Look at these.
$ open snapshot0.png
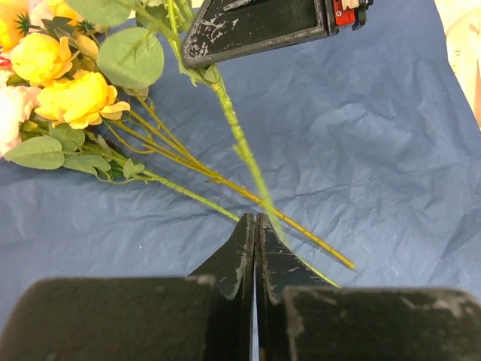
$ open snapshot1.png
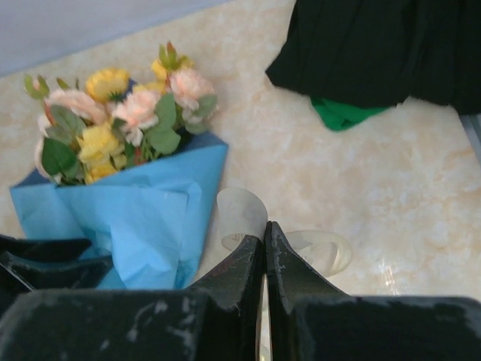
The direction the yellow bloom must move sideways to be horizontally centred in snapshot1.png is right.
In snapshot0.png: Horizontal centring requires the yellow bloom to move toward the right.
